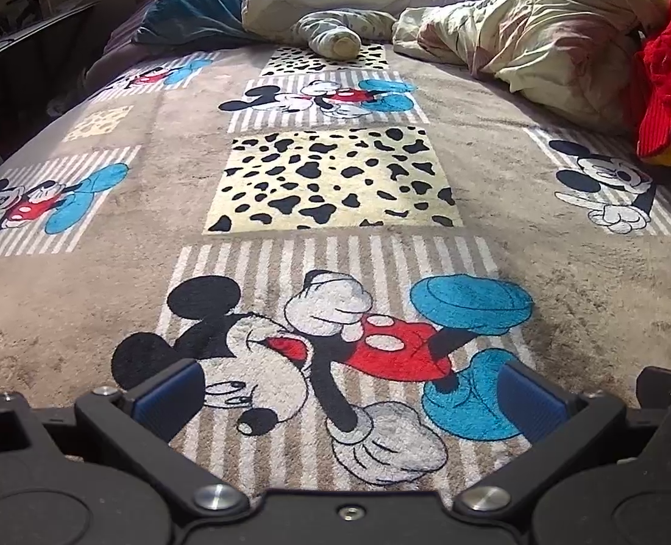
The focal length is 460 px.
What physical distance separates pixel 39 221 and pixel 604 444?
72.1 cm

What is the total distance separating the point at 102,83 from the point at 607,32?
1474mm

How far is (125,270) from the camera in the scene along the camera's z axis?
0.486m

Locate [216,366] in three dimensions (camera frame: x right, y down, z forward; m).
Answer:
(-0.105, 0.082, 0.383)

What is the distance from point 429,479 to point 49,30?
7.205 ft

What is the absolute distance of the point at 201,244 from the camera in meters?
0.515

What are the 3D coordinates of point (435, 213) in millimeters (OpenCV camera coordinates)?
(119, -70, 532)

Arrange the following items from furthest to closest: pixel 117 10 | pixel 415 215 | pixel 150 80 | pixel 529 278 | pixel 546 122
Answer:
pixel 117 10
pixel 150 80
pixel 546 122
pixel 415 215
pixel 529 278

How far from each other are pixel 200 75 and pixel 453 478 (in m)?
1.068

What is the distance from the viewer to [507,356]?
37.3cm

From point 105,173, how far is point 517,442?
0.703 m

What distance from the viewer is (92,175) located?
2.213ft

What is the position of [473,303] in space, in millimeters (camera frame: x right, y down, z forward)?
(133, 31, 422)

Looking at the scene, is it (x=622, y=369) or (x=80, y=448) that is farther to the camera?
(x=622, y=369)

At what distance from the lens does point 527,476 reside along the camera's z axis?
0.207ft

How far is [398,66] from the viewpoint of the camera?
985 mm

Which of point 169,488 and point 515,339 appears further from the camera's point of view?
point 515,339

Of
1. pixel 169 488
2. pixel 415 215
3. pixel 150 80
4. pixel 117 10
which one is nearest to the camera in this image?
pixel 169 488

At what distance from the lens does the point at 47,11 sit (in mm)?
1347

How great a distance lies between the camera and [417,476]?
30.2 centimetres

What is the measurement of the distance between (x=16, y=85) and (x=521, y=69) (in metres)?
2.153

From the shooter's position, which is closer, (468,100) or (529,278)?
(529,278)

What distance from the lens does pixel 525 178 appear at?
585mm
